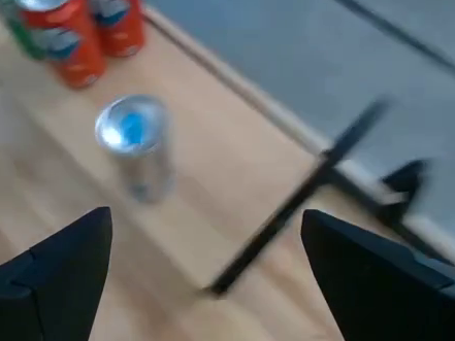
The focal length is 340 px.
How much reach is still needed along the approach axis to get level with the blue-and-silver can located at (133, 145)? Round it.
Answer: About 14 centimeters.
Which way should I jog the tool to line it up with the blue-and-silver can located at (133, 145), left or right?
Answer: Left.
